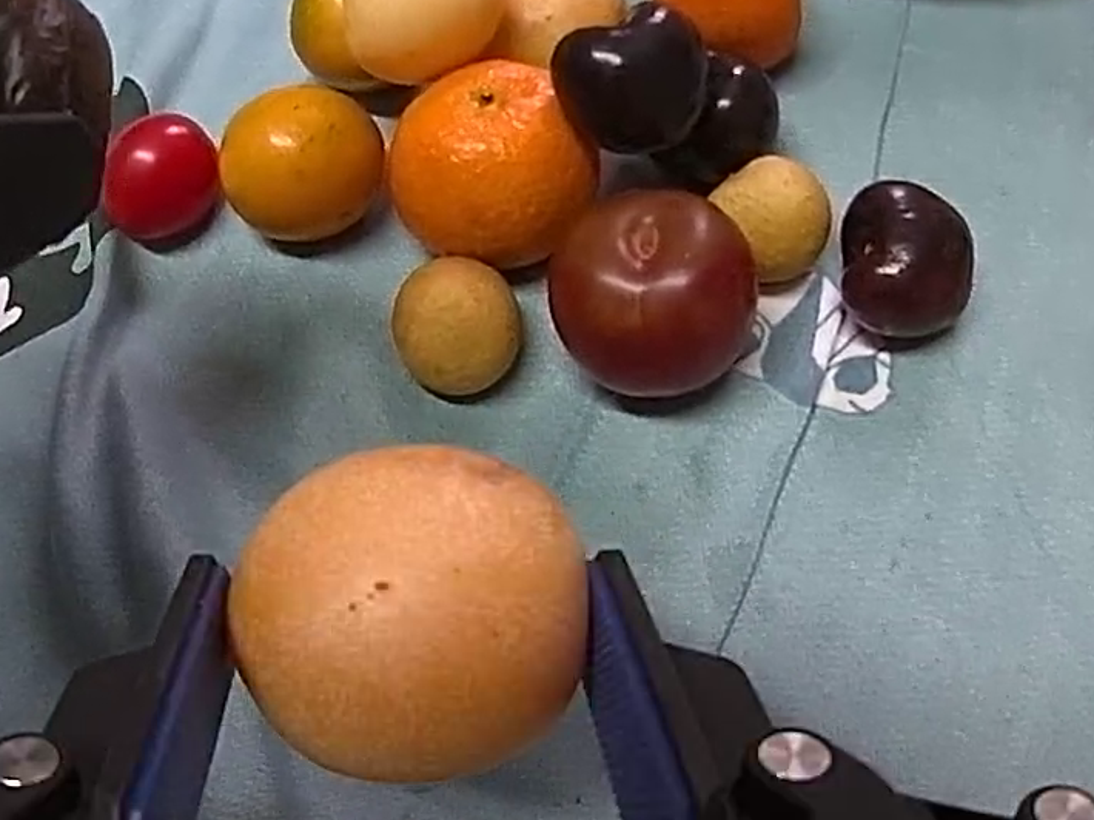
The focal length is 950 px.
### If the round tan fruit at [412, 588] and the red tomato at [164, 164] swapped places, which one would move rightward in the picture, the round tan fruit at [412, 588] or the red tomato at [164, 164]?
The red tomato

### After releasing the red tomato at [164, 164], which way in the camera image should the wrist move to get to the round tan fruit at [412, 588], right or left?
Right

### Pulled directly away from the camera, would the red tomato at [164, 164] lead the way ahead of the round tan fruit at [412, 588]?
Yes

